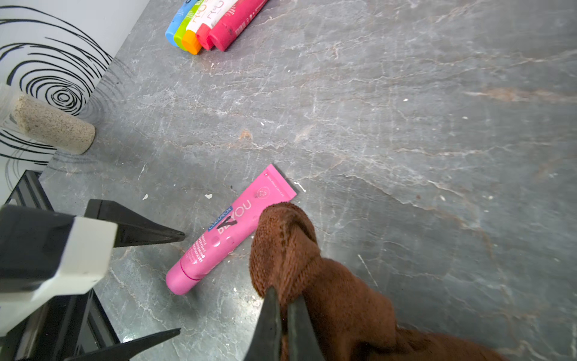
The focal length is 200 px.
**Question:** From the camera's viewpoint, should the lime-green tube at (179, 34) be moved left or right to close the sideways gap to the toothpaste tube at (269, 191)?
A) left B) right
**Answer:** B

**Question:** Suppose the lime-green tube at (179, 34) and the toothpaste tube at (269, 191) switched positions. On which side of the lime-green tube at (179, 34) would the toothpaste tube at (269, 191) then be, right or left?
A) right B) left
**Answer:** B

